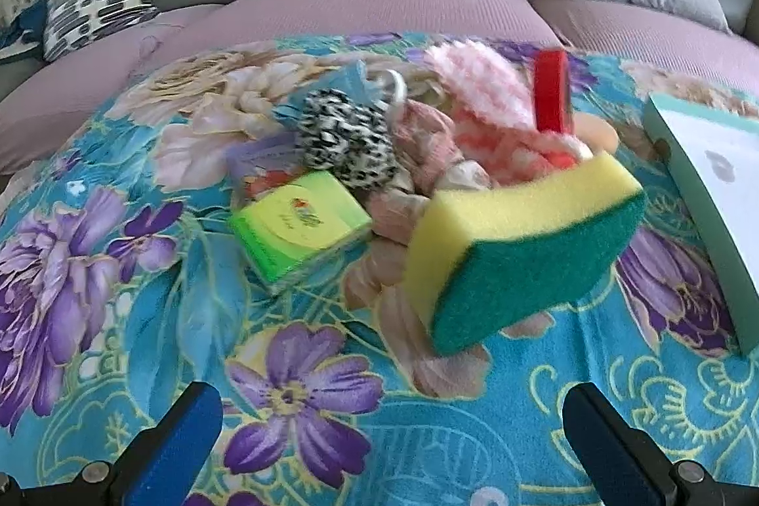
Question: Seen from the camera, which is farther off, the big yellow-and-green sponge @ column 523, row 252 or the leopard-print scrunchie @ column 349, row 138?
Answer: Farther: the leopard-print scrunchie

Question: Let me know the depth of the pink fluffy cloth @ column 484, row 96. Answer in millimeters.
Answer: I'd estimate 220 millimeters.

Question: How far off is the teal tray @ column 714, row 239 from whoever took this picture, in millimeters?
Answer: 185 millimeters or so.

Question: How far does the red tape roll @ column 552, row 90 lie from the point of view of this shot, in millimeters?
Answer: It's about 175 millimeters away.

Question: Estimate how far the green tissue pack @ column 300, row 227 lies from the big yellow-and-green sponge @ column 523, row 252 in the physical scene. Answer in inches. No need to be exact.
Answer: About 5 inches.

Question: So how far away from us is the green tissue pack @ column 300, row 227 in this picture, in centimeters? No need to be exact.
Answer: Its depth is about 19 centimeters.

